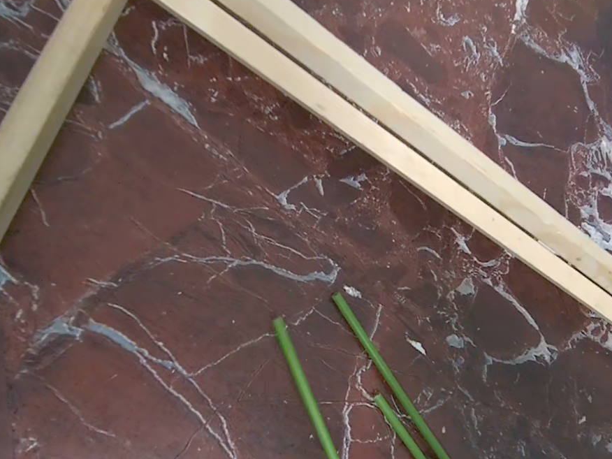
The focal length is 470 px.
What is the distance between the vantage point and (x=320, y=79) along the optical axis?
0.772ft

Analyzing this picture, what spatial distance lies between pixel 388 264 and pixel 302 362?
73 millimetres

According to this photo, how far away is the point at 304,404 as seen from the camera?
0.228 m

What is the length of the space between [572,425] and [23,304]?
326mm

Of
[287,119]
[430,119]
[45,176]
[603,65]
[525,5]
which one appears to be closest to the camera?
[45,176]

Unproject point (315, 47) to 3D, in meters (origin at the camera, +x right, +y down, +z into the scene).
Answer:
(0.004, -0.073, 0.211)

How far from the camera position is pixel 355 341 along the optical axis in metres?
0.245

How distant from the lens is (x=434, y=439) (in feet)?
0.816

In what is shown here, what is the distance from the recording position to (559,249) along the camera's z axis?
10.37 inches

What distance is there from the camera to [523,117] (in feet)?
1.072

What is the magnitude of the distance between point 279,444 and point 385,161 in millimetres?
147

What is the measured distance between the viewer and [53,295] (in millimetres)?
192

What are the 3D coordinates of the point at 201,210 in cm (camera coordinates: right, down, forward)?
(-4.9, -0.8, 22.4)

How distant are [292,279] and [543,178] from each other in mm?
200

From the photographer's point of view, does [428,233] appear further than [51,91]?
Yes

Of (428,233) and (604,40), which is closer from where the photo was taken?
(428,233)

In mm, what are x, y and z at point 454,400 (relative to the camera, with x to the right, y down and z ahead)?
(86, 93, 265)

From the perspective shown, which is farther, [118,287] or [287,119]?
[287,119]

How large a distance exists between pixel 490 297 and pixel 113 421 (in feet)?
0.725

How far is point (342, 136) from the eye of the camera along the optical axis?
10.38 inches

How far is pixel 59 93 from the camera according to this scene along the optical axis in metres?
0.185

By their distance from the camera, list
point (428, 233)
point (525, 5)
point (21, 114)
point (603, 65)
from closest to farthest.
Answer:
point (21, 114), point (428, 233), point (525, 5), point (603, 65)

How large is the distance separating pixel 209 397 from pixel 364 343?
0.083 m
